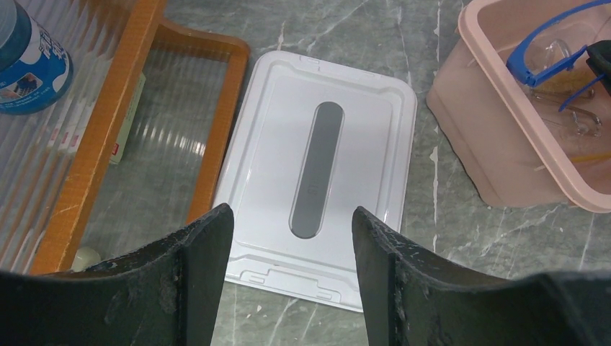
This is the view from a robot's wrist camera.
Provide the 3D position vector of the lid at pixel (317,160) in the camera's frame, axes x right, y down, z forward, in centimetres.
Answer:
1.5, -1.7, 36.8
